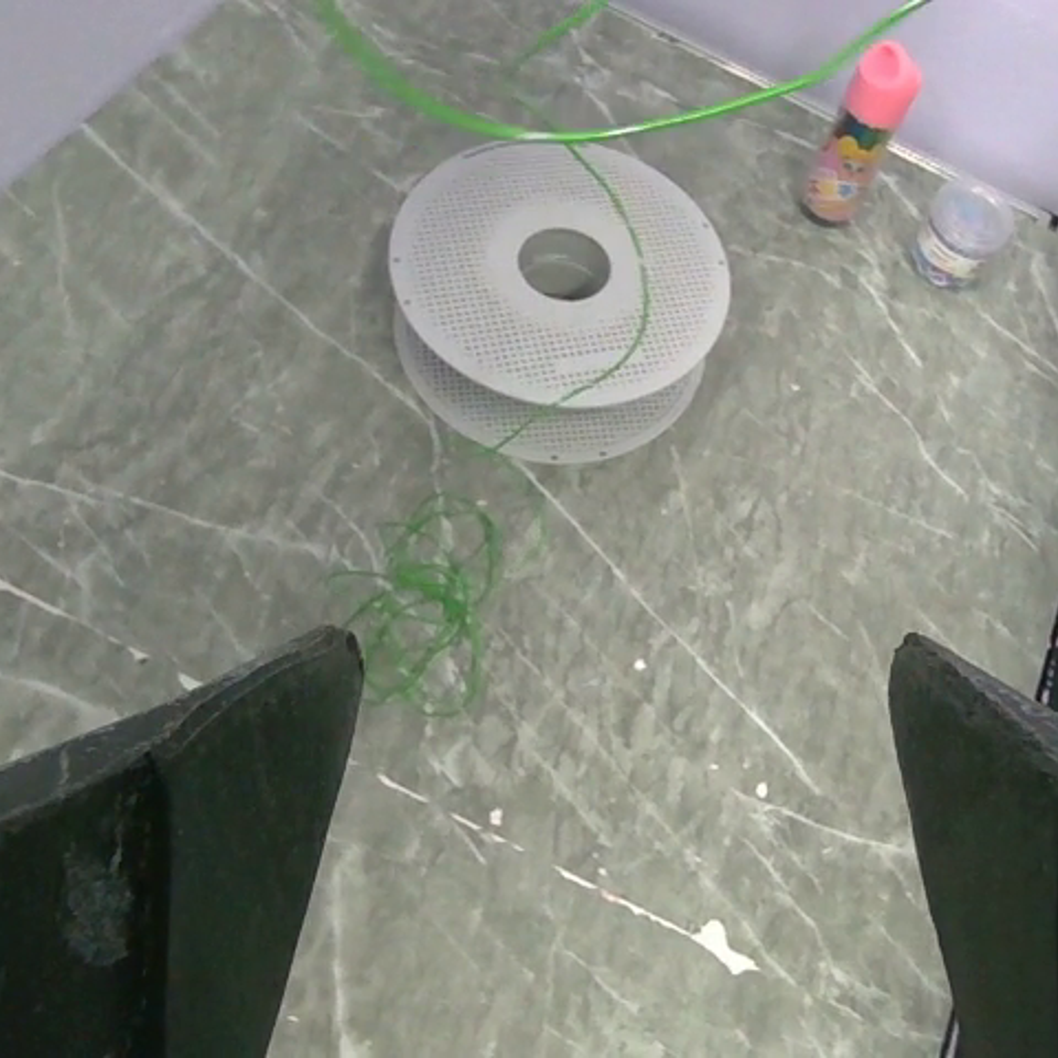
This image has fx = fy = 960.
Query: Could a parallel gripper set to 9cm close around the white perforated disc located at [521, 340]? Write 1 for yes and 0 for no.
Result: 0
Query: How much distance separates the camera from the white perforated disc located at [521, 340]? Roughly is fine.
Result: Approximately 53cm.
